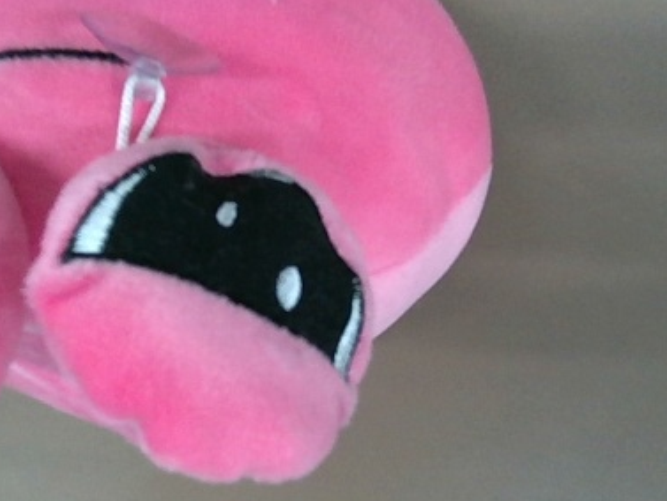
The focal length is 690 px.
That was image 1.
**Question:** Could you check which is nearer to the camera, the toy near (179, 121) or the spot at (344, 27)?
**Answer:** The toy near (179, 121).

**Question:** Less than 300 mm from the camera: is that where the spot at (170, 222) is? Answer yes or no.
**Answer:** Yes.

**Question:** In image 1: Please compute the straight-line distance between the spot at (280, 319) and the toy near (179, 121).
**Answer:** 49 mm.

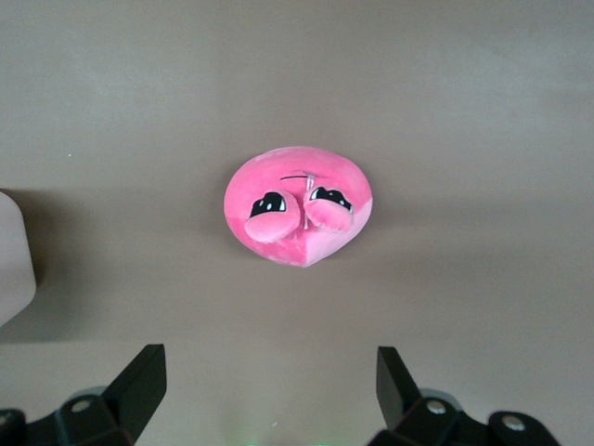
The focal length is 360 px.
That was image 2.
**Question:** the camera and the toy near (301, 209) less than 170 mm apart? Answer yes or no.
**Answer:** No.

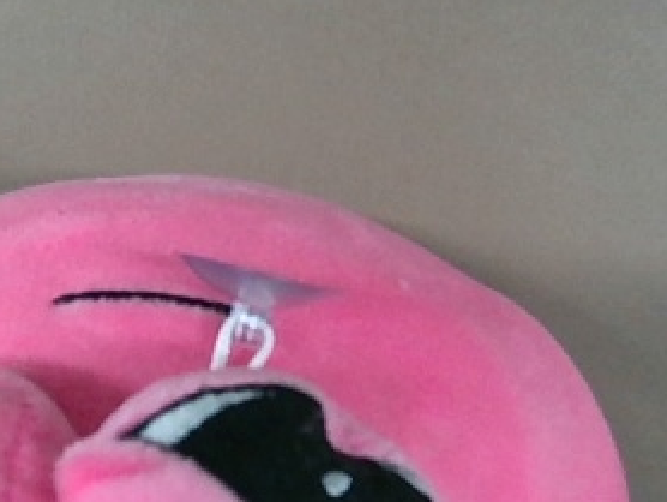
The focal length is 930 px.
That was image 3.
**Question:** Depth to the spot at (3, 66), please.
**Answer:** 243 mm.

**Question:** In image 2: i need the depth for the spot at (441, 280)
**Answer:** 582 mm.

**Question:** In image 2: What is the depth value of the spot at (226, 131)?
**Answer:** 518 mm.

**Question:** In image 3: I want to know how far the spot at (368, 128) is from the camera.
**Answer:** 250 mm.

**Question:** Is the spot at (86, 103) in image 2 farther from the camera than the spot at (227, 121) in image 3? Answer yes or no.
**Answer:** Yes.

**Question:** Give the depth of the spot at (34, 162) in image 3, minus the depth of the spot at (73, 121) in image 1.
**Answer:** 119 mm.

